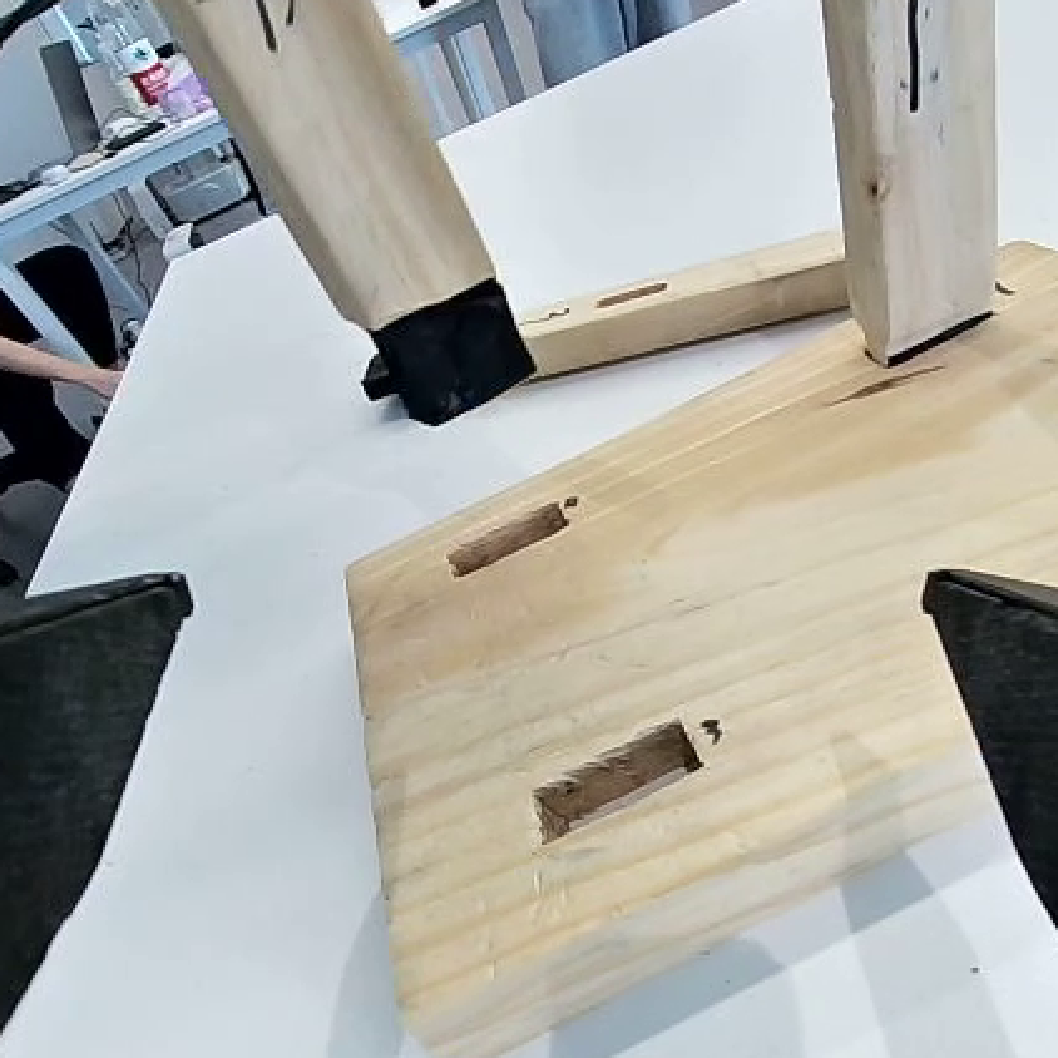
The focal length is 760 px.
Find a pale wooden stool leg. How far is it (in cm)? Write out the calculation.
Position in the image: (906, 6)
Edge pixels: (837, 139), (994, 134)
Span in pixels = √((994 - 837)² + (139 - 134)²) = 157 px
Real span ≈ 4.0 cm
Depth = focal length × real span / span in pixels = 760 × 4.0 / 157 = 19.4 cm
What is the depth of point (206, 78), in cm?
15.3
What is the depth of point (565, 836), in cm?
14.6
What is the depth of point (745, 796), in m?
0.141
